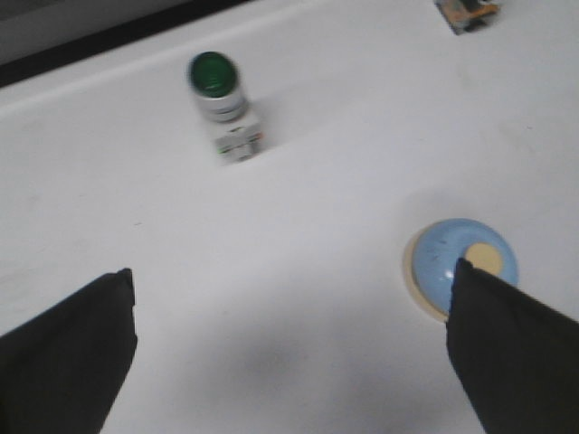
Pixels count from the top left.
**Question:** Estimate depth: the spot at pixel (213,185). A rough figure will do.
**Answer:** approximately 11 inches

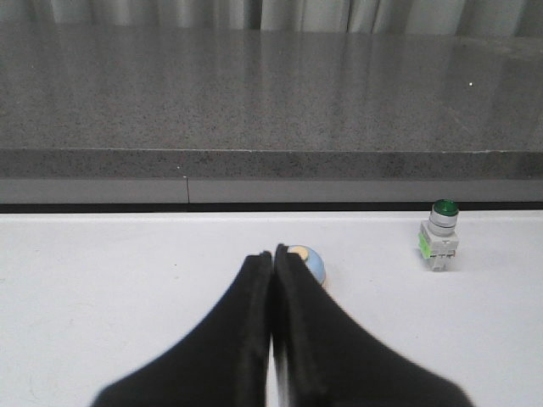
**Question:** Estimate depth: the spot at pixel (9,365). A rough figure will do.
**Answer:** approximately 14 inches

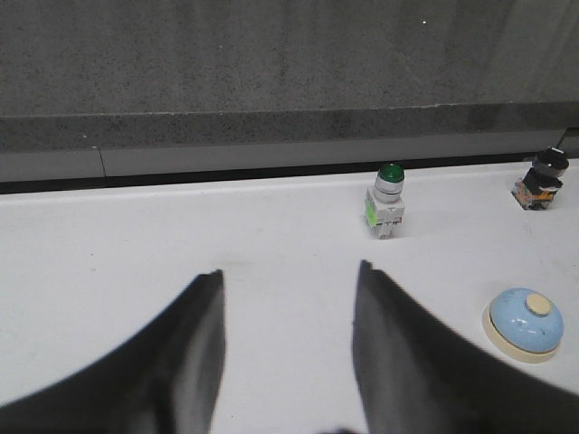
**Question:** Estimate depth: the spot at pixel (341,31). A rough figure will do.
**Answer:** approximately 25 inches

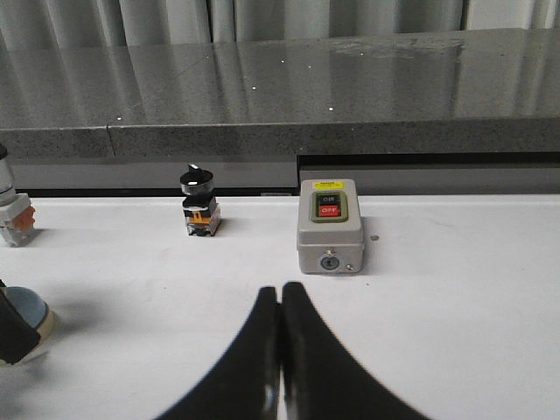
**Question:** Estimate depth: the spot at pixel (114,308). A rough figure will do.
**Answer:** approximately 15 inches

